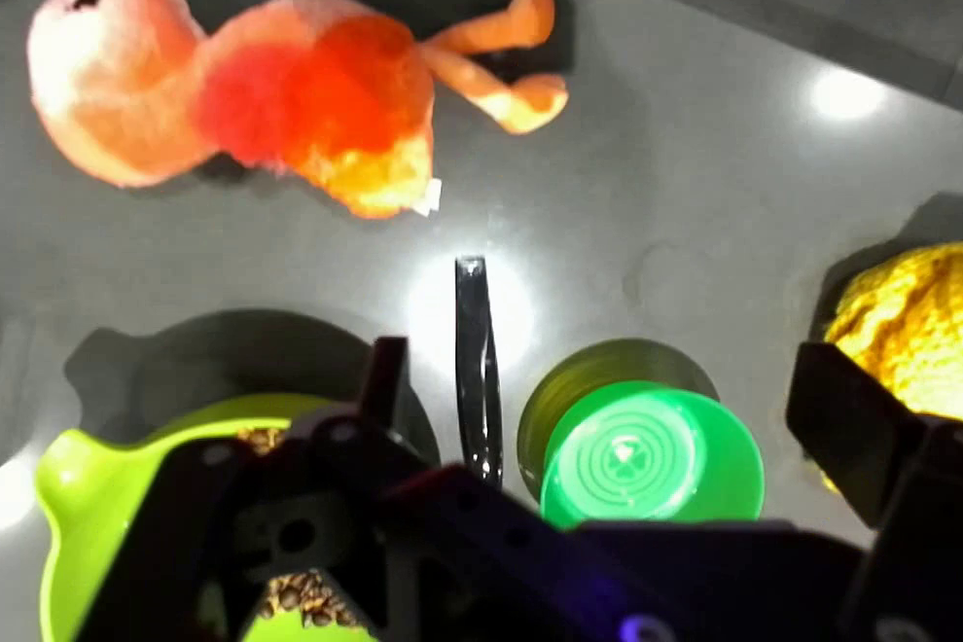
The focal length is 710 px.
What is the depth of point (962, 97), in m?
0.398
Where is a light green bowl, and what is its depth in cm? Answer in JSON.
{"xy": [93, 475], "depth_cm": 32.2}
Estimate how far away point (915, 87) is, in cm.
39.2
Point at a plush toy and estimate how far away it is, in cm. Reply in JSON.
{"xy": [297, 90], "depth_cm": 28.6}
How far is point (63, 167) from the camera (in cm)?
35.0
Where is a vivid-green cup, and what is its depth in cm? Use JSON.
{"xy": [651, 450], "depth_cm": 41.9}
